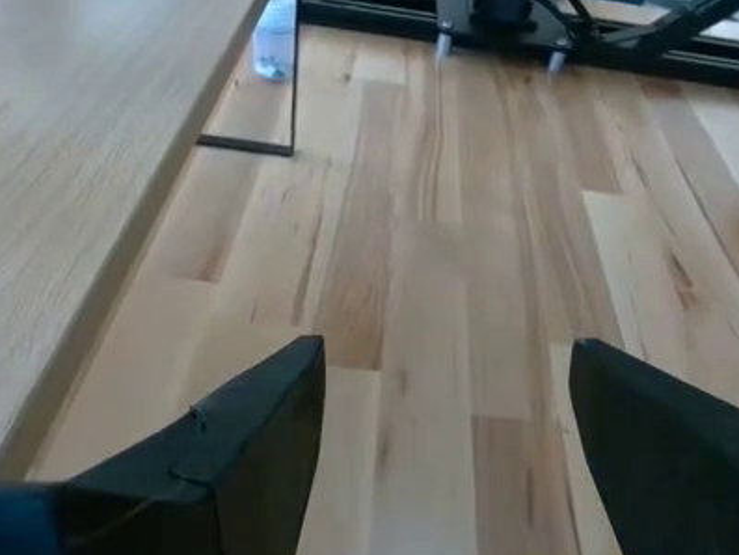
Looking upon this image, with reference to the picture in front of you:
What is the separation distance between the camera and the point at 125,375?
282mm

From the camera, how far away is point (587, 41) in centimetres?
54.1

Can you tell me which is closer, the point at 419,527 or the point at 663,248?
the point at 419,527

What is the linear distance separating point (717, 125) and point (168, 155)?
50.3 centimetres

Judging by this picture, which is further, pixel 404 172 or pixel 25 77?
pixel 404 172

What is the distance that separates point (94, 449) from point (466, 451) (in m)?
0.158

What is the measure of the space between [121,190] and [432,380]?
0.185m

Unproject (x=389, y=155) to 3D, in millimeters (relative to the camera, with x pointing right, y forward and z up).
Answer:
(15, 424, 86)

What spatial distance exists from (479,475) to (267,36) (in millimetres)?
360

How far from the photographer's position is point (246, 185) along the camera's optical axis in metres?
0.385

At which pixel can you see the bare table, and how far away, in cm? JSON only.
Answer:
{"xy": [477, 295], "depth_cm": 33.7}

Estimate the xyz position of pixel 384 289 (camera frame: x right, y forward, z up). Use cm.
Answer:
(0.9, 33.4, -0.6)

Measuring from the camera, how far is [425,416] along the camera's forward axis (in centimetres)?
28.1

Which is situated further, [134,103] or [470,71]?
[470,71]

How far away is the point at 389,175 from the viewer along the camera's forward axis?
406 millimetres

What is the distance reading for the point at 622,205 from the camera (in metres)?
0.409

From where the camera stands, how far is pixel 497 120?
471 millimetres

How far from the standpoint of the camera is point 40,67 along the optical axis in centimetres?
18.6
